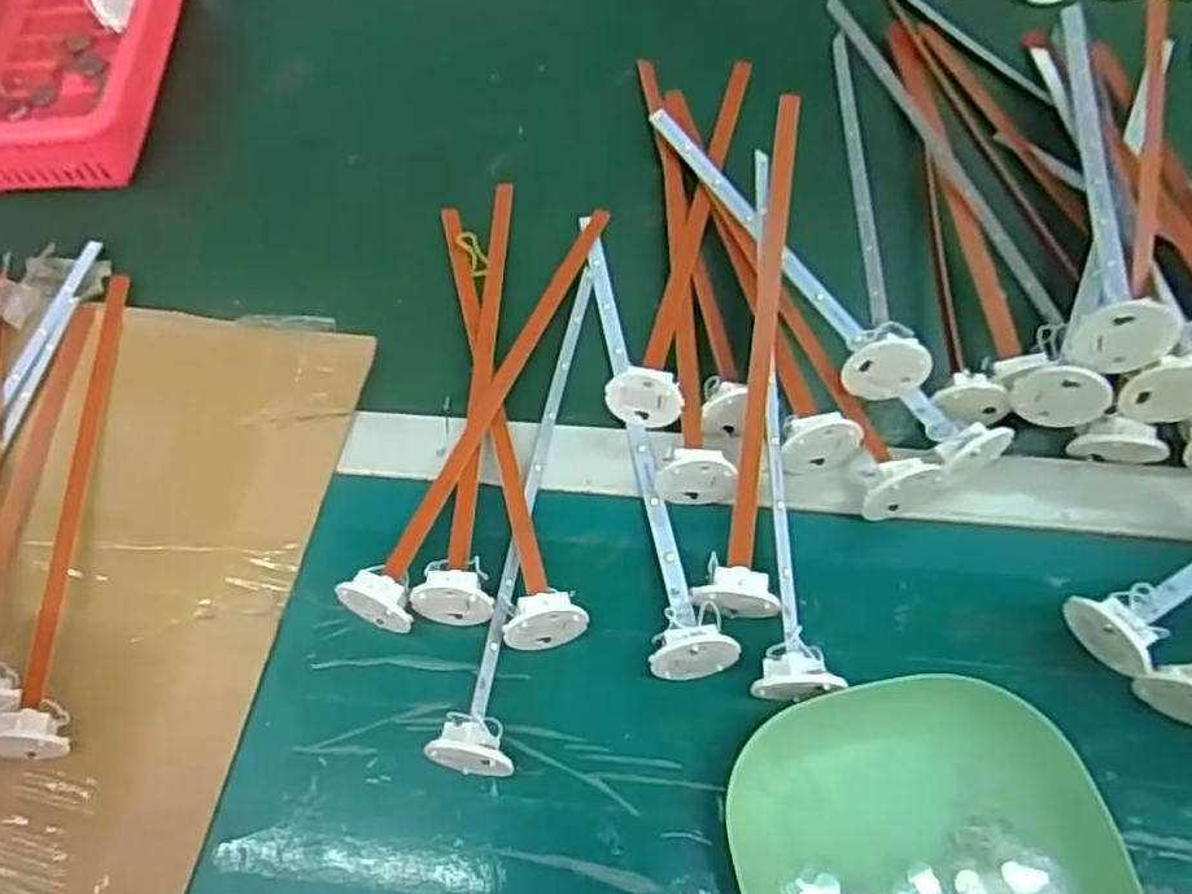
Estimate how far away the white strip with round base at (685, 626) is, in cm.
42.1
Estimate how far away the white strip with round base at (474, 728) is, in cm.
41.0
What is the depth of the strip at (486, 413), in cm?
43.4
